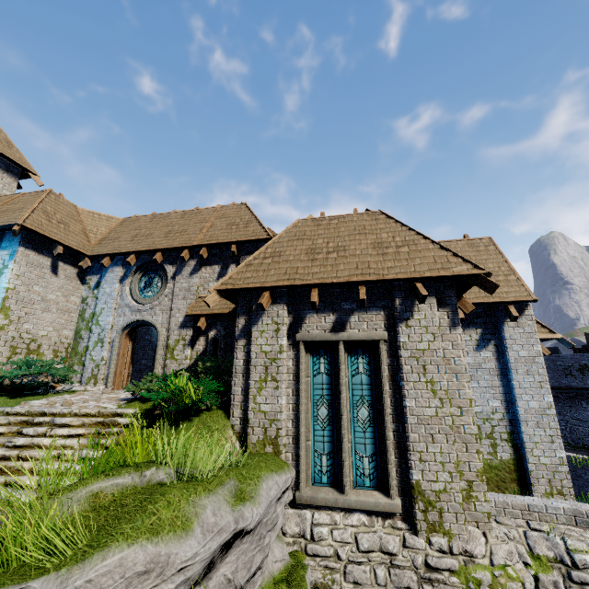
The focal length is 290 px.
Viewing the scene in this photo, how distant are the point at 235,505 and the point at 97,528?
5.74ft

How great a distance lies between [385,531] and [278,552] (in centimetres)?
236

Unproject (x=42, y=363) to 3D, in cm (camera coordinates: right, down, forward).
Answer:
(-943, 260, 1104)

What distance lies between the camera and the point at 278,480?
218 inches

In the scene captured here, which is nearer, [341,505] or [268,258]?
[341,505]

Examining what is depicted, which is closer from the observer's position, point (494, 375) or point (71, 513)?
point (71, 513)

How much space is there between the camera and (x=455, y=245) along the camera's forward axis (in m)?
12.1

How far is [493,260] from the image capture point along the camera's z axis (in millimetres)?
10977

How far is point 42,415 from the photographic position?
27.1 ft

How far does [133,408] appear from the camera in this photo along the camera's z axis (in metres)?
8.91

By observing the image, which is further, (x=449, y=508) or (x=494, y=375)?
(x=494, y=375)

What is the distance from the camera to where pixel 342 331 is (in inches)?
307

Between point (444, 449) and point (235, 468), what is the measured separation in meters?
4.49

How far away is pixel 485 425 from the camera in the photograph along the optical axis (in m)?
9.09

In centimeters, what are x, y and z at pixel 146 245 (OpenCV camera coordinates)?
(-668, -223, 1333)

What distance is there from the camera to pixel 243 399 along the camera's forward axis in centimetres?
785

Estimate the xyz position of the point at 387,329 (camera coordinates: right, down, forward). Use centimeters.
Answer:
(240, 91, 758)

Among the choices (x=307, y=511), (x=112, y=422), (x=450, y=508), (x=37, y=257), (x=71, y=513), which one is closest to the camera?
(x=71, y=513)

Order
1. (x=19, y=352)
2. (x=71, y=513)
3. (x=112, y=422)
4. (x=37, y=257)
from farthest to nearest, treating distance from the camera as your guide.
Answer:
(x=37, y=257), (x=19, y=352), (x=112, y=422), (x=71, y=513)

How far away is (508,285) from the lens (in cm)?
993

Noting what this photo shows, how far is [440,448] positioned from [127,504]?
6026 mm

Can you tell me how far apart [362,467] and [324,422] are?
1.29 metres

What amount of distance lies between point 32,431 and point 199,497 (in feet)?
21.2
